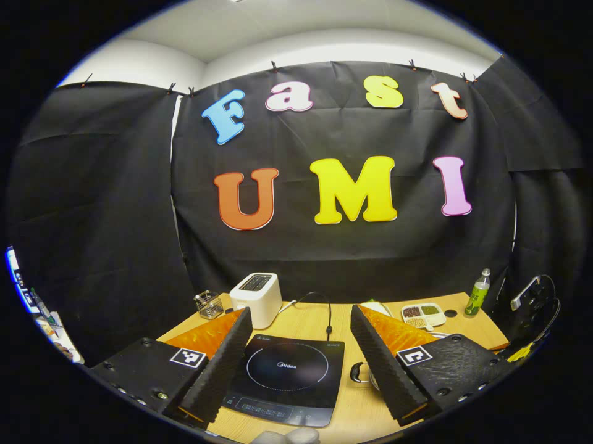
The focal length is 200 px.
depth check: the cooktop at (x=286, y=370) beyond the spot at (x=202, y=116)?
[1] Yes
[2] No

2

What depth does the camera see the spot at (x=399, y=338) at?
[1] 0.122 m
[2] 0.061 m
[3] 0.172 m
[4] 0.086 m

4

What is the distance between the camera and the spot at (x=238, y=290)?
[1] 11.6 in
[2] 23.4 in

2

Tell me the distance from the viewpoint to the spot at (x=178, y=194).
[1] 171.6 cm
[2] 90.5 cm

2

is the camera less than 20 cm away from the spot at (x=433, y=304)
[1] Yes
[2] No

2

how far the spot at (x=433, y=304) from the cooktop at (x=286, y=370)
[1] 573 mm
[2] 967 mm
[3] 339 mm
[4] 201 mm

1

